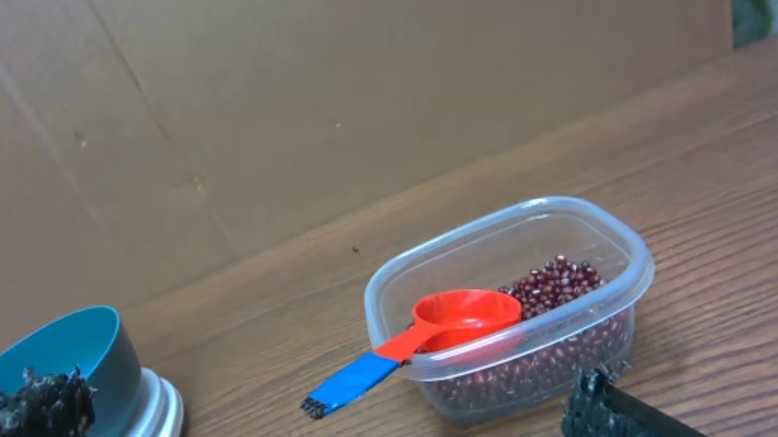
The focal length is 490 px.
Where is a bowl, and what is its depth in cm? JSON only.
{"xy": [484, 378], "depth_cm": 25.8}
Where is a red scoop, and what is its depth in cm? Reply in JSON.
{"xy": [465, 320], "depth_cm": 31.1}
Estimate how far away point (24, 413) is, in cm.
7.5
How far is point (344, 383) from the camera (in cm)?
23.4
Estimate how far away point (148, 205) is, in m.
0.623
